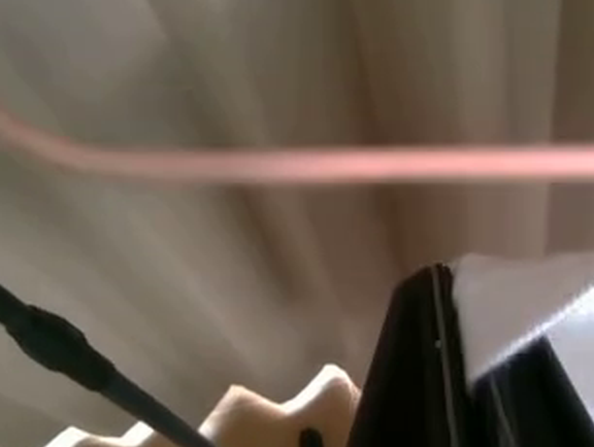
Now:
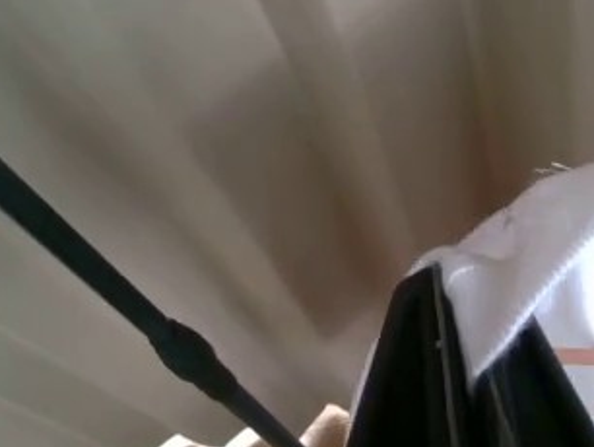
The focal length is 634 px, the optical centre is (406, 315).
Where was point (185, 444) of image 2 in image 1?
[80, 436]
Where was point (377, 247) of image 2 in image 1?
[271, 222]
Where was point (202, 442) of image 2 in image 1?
[99, 433]
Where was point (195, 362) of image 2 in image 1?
[63, 351]
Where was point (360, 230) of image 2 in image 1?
[251, 205]
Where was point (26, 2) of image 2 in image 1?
out of view
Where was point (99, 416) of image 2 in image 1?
out of view
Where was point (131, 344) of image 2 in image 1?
[7, 335]
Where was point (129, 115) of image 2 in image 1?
out of view
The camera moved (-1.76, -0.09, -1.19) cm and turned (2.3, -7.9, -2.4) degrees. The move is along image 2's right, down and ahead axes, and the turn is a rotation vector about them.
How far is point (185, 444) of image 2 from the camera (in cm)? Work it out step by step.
Match in image 1: (80, 436)
Lens distortion: small
Without the rotation = (80, 436) rotated by (-2.3, 7.9, 2.4) degrees = (177, 443)
Disparity in x = 177 - 185 = -8 px, too small to triangulate
Depth by eye ≈ 145.0 cm
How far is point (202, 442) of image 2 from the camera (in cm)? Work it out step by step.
Match in image 1: (99, 433)
Lens distortion: small
Without the rotation = (99, 433) rotated by (-2.3, 7.9, 2.4) degrees = (194, 442)
Disparity in x = 194 - 202 = -8 px, too small to triangulate
Depth by eye ≈ 137.9 cm
